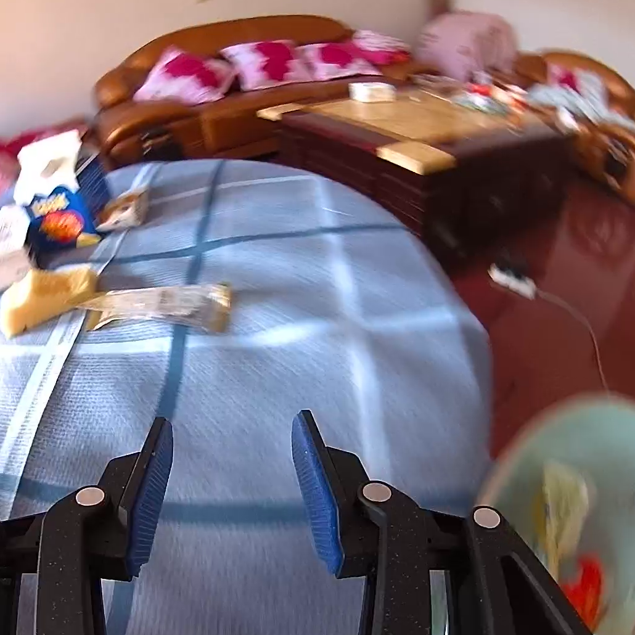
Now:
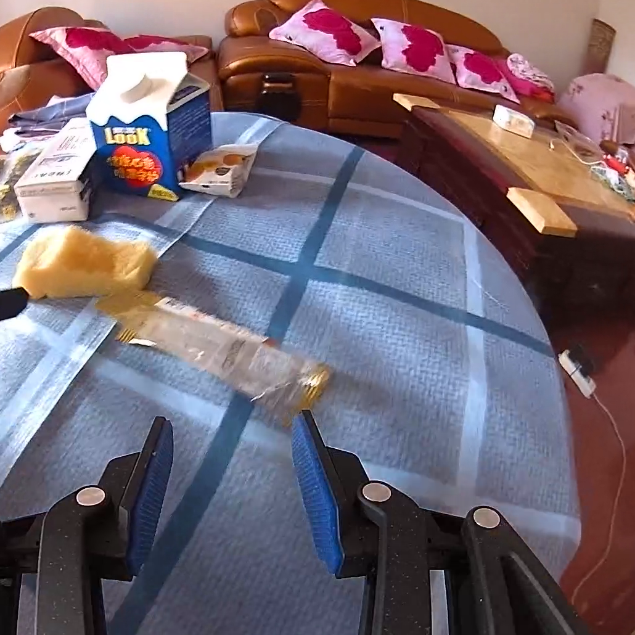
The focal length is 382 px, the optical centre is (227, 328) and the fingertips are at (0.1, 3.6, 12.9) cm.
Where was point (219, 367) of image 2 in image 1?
[158, 308]
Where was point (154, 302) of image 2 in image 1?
[104, 294]
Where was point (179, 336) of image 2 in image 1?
[126, 299]
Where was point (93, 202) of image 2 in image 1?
[38, 260]
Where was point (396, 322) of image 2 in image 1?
[271, 251]
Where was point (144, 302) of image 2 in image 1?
[97, 300]
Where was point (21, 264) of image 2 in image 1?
[2, 310]
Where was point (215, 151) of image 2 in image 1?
[116, 199]
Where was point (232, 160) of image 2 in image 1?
[131, 199]
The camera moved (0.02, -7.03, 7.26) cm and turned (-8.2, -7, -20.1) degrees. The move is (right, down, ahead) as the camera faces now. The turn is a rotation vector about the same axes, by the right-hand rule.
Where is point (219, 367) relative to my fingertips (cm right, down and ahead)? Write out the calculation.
Same point in image 1: (158, 308)
Lens distortion: small
With the camera's turn undone = (158, 308) rotated by (8.2, 7, 20.1) degrees = (224, 239)
Parallax in y = 239 − 367 = -128 px
Pixels from centre = 239 − 328 = -89 px
Depth = (focal length × move down − pixels from centre × move ahead) / parallax = (382 × (-7.03) − (-89) × 7.26) / (-128) = (-2685.46 − (-646.14)) / (-128) = -2039.32 / (-128) = 15.9 cm
Right of the camera = (x − centre x) × depth / focal length = (219 − 227) × 15.9 / 382 = -0.3 cm
Down from the camera = (y − centre y) × depth / focal length = (367 − 328) × 15.9 / 382 = 1.6 cm
From the fingertips = (right, down, depth) − fingertips = (-0.3, 1.6, 15.9) − (0.1, 3.6, 12.9) = (-0.4, -2.0, 3.0) cm
Would the fingertips close on that exact spot? no
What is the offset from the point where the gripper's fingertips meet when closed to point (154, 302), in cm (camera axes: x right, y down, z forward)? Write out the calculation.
Same point in image 1: (104, 294)
Lens distortion: small
With the camera's turn undone = (104, 294) rotated by (8.2, 7, 20.1) degrees = (179, 208)
Parallax in y = 208 − 302 = -94 px
Pixels from centre = 208 − 328 = -120 px
Depth = (focal length × move down − pixels from centre × move ahead) / parallax = (382 × (-7.03) − (-120) × 7.26) / (-94) = (-2685.46 − (-871.2)) / (-94) = -1814.26 / (-94) = 19.3 cm
Right of the camera = (x − centre x) × depth / focal length = (154 − 227) × 19.3 / 382 = -3.7 cm
Down from the camera = (y − centre y) × depth / focal length = (302 − 328) × 19.3 / 382 = -1.3 cm
From the fingertips = (right, down, depth) − fingertips = (-3.7, -1.3, 19.3) − (0.1, 3.6, 12.9) = (-3.8, -4.9, 6.4) cm
Would the fingertips close on that exact spot? no
